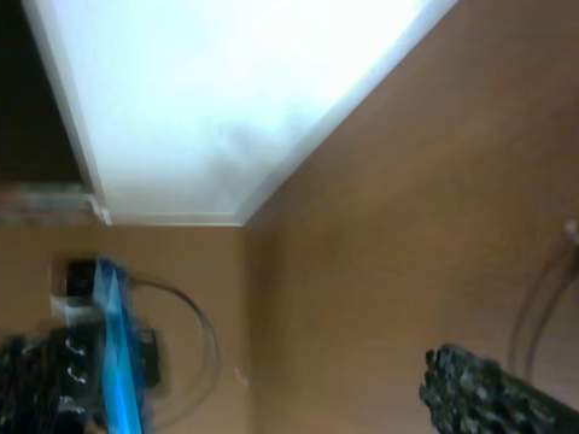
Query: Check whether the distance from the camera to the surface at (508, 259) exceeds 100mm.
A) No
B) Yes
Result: B
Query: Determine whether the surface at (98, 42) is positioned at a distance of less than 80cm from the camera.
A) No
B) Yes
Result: B
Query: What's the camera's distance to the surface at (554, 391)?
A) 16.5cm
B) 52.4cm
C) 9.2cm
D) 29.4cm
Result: D
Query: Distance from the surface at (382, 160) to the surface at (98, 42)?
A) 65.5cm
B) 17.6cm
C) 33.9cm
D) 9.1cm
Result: C
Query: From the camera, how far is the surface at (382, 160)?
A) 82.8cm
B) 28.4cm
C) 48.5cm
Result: C
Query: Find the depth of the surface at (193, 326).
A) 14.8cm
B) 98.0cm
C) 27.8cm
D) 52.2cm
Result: B
